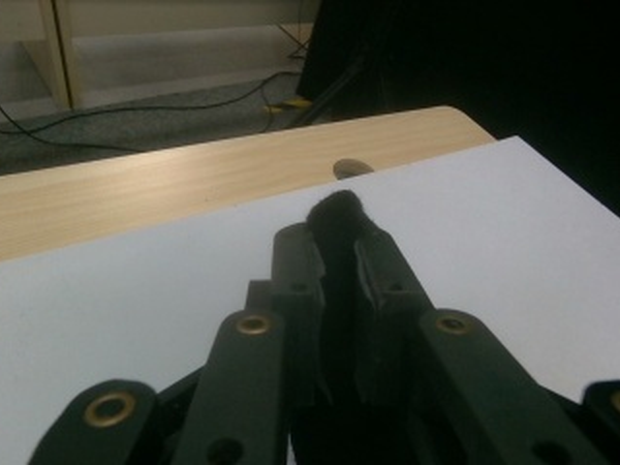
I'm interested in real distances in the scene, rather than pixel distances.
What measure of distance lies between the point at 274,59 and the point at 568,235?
5.731 ft

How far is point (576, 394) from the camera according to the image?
30.5cm

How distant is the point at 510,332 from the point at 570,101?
3.352ft

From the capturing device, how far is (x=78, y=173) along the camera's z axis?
340mm

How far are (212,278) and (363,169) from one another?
0.23 metres

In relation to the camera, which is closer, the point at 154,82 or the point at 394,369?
the point at 394,369

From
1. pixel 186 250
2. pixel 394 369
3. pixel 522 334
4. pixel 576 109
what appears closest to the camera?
pixel 394 369

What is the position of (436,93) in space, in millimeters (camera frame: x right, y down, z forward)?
(417, -458, 1407)

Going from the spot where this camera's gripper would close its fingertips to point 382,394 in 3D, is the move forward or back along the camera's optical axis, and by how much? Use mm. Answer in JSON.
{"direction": "back", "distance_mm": 31}

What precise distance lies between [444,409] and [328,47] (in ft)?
4.91

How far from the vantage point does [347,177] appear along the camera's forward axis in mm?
434

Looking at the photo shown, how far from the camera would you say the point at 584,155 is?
111.3cm

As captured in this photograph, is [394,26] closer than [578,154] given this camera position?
No

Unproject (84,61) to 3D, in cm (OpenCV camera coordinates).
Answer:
(-84.9, -64.4, 152.9)

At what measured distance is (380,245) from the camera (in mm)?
99

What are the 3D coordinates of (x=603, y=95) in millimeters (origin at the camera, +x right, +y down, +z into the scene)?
(709, -331, 1047)

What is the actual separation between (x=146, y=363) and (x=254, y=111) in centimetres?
148.9

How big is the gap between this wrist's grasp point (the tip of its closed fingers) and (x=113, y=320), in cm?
18.5

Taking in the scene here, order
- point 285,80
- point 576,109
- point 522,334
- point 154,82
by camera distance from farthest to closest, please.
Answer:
1. point 285,80
2. point 154,82
3. point 576,109
4. point 522,334

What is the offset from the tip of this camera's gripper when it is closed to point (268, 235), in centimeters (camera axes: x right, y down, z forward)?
(-3.6, -0.5, 21.0)

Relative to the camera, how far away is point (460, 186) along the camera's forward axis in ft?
1.44

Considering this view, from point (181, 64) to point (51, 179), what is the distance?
60.52 inches

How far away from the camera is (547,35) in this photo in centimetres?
110.6

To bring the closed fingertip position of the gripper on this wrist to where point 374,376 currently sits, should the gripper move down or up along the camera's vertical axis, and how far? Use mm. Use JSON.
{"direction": "down", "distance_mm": 21}

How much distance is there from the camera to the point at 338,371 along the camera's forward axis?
94 millimetres

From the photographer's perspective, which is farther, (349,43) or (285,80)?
(285,80)

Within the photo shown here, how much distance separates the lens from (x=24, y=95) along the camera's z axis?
1.32 m
